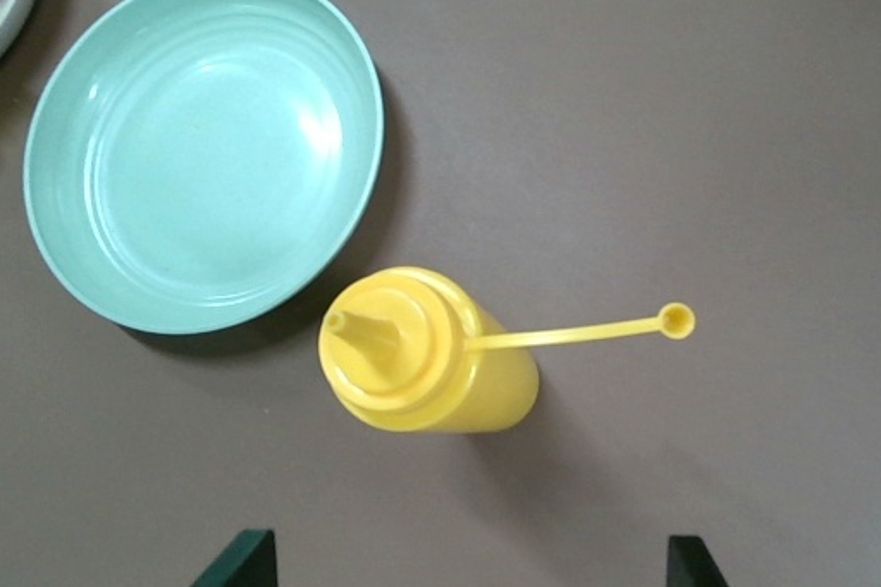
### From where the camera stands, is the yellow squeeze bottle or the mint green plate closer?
the yellow squeeze bottle

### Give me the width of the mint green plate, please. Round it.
20 cm

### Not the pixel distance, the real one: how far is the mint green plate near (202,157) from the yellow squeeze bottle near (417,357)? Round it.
26 cm

